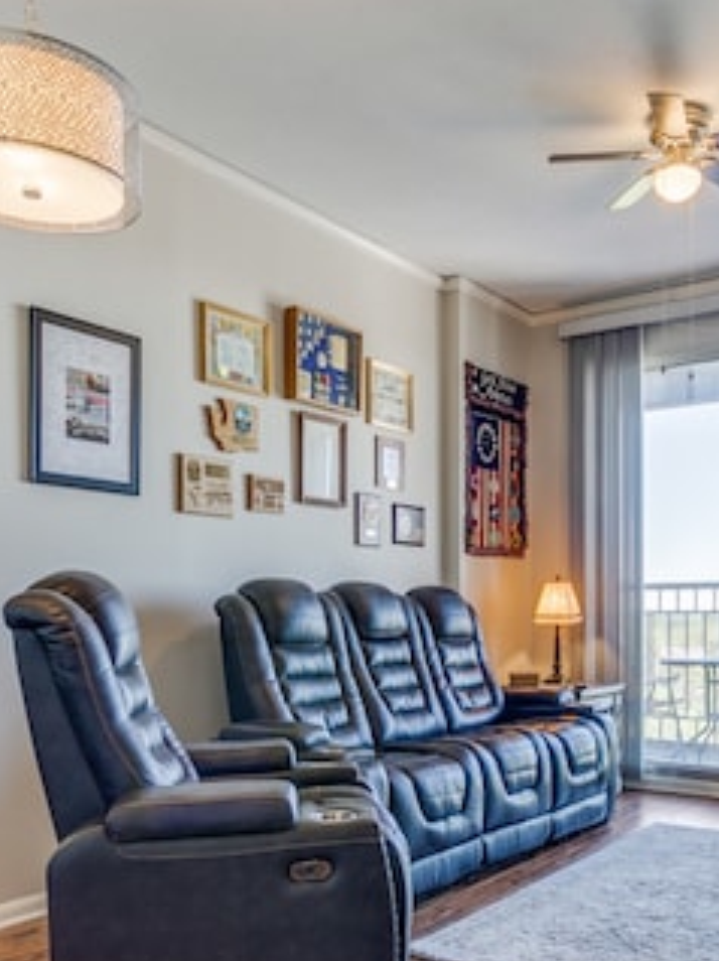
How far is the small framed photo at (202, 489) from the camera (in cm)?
387.1
